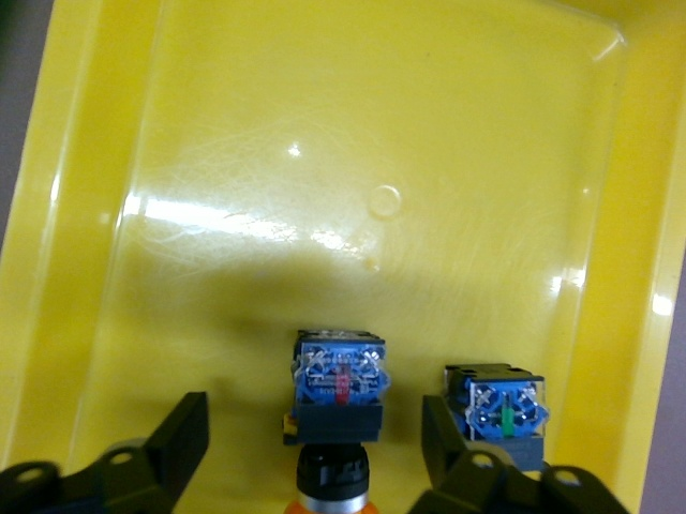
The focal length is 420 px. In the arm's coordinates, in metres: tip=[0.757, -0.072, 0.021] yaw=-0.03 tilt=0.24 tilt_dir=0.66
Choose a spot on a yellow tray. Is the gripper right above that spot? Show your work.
Yellow tray: pixel (444, 177)
Going straight down, the gripper lands at: (318, 409)
Error right in the picture ≈ 0.062 m
Error up in the picture ≈ 0.098 m
Picture right, in the arm's axes = (cos(yaw), sin(yaw)) = (cos(-0.03), sin(-0.03)) = (1.000, -0.030)
Picture up, in the arm's axes = (-sin(yaw), cos(yaw)) = (0.030, 1.000)
Move = error right * picture right + error up * picture up = 0.062 * (1.000, -0.030) + 0.098 * (0.030, 1.000) = (0.065, 0.096) m
New position = tip + move = (0.757, -0.072) + (0.065, 0.096) = (0.822, 0.024) m
Length of the move = sqrt(0.065^2 + 0.096^2) = 0.116 m
Lined up (within 0.02 m)? 0.116 >= 0.02, so no
